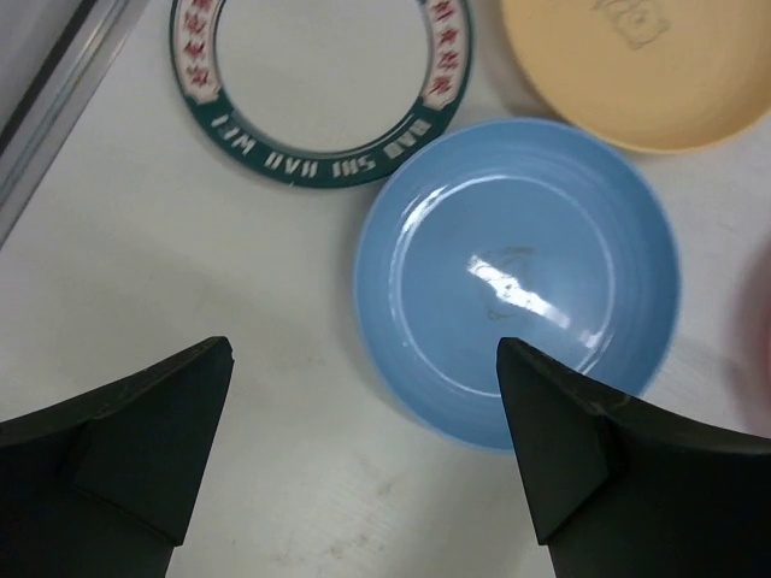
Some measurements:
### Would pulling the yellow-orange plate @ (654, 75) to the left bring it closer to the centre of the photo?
Yes.

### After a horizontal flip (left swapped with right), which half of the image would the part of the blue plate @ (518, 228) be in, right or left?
Left.

